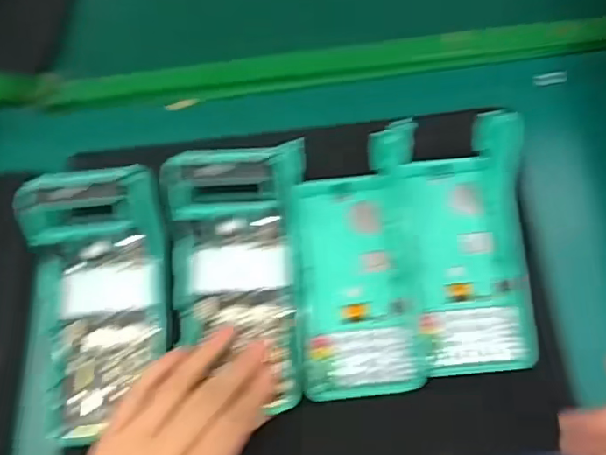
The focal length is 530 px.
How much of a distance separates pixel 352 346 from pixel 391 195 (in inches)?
4.45

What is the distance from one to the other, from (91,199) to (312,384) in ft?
0.61

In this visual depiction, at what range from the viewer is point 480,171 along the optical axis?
1.240 feet

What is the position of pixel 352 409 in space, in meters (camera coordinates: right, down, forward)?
(0.052, 0.190, 0.552)

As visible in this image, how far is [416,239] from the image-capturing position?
1.246 feet

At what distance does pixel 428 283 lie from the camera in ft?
1.21

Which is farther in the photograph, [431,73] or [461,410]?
[461,410]

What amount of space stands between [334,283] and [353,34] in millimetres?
328

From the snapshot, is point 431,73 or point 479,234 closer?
point 479,234

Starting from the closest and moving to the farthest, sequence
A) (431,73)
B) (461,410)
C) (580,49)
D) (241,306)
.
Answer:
(241,306), (580,49), (431,73), (461,410)

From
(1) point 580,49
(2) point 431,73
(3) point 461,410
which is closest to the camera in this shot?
(1) point 580,49

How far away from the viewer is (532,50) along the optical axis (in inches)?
16.85

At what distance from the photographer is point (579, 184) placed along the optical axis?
0.44 meters

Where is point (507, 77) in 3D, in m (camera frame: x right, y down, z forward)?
(0.172, -0.126, 0.443)

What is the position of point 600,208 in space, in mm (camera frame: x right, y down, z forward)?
(242, -15, 430)

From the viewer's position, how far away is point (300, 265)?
14.47 inches

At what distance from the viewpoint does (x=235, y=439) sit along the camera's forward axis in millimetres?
318

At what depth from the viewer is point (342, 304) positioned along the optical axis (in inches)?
14.55

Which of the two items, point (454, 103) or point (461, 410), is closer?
point (454, 103)

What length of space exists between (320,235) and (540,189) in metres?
0.21

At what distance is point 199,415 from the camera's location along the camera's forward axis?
0.31m

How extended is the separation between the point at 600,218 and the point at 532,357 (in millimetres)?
155

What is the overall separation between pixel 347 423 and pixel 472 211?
28.6 cm
